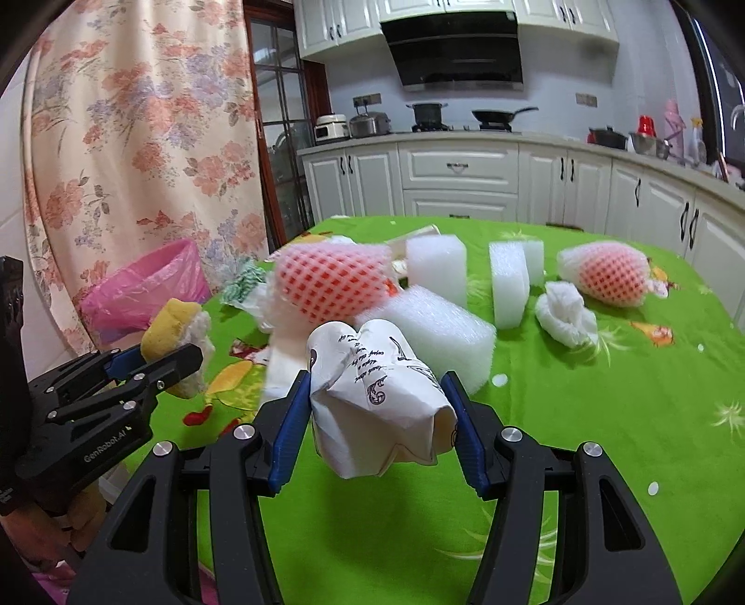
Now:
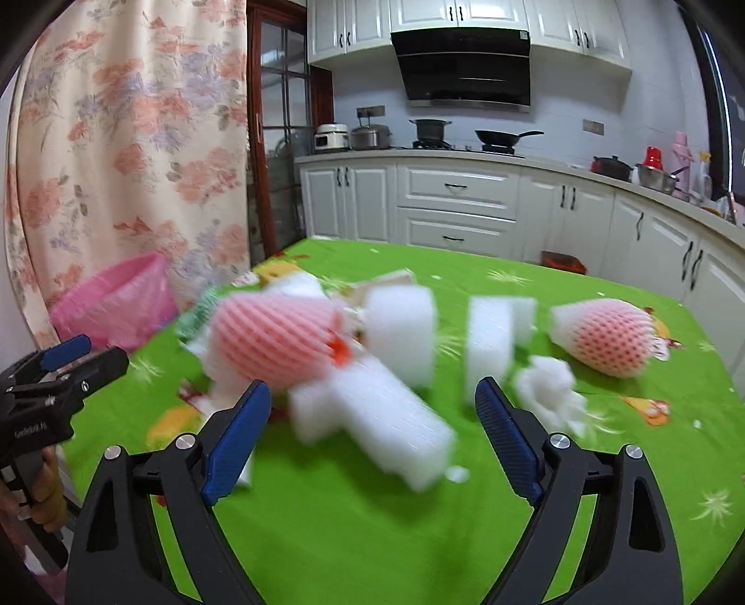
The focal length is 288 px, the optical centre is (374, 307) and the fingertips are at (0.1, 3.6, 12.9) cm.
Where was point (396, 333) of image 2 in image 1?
[434, 269]
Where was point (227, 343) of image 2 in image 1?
[294, 283]
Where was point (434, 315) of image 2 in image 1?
[465, 253]
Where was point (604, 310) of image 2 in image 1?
[602, 249]
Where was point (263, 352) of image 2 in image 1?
[327, 287]
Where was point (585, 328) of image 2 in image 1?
[589, 264]
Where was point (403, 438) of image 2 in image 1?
[458, 333]
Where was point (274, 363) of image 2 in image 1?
[336, 295]
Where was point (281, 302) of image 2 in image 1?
[338, 246]
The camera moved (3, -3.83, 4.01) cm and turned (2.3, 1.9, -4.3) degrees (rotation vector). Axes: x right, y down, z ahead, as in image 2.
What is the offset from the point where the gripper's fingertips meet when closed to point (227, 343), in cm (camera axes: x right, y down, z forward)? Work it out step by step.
Same point in image 1: (294, 283)
Lens distortion: too large to triangulate
Depth ≈ 17.6 cm
Right of the camera ≈ -9.9 cm
Down from the camera ≈ 2.4 cm
Offset = (right, down, depth) − fingertips = (-9.9, 2.4, 17.6) − (0.1, 3.6, 12.9) = (-10.0, -1.2, 4.7) cm
If I closed now, would that point be between the fingertips? no
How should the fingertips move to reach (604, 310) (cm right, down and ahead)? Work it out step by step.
Same point in image 1: (602, 249)
Lens distortion: too large to triangulate
Depth ≈ 20.6 cm
Right of the camera ≈ 21.5 cm
Down from the camera ≈ 0.3 cm
Offset = (right, down, depth) − fingertips = (21.5, 0.3, 20.6) − (0.1, 3.6, 12.9) = (21.4, -3.3, 7.7) cm
If I closed now, would that point be between the fingertips? no
